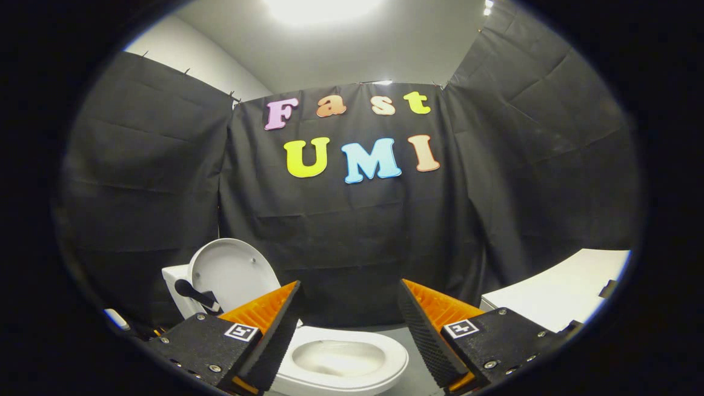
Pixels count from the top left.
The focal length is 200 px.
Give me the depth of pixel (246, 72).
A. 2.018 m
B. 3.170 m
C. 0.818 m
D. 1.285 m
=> A.
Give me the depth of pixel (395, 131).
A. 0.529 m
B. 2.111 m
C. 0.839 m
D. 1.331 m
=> D.
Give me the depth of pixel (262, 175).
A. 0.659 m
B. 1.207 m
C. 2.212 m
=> B.
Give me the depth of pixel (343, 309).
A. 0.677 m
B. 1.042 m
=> B.
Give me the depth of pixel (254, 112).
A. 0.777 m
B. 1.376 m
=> B.
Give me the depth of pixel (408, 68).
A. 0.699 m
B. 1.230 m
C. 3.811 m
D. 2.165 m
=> D.
